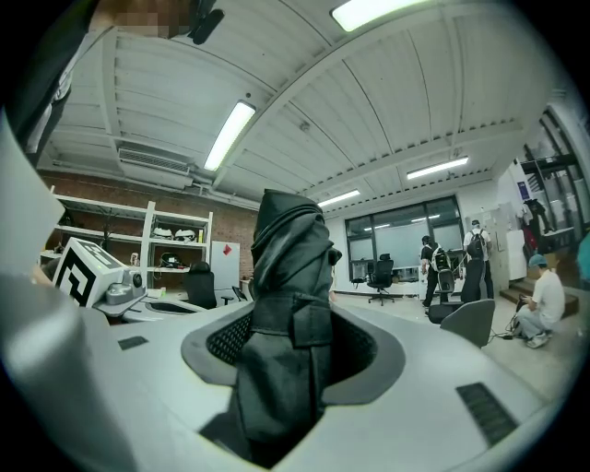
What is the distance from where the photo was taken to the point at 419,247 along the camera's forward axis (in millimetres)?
3034

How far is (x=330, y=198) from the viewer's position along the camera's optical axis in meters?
3.138

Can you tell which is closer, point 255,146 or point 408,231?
point 255,146

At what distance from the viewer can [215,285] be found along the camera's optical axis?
2128 mm

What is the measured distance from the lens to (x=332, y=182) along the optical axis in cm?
286.1

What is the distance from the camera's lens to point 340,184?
276.4cm

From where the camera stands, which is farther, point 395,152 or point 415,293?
point 415,293

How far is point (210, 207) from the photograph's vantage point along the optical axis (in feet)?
9.337

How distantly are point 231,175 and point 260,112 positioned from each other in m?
1.678

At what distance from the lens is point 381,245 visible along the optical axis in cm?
383.6

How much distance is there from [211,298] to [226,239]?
1.504m

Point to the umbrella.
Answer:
(288, 304)

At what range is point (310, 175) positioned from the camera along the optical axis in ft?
9.205

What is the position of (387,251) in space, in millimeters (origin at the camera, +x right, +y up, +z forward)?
(2764, -520, 3678)

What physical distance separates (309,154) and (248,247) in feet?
8.223

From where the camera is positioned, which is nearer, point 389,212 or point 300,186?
point 300,186

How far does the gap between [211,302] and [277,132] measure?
268.4 centimetres

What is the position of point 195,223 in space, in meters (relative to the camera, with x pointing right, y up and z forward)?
(-1.886, 0.196, 2.304)
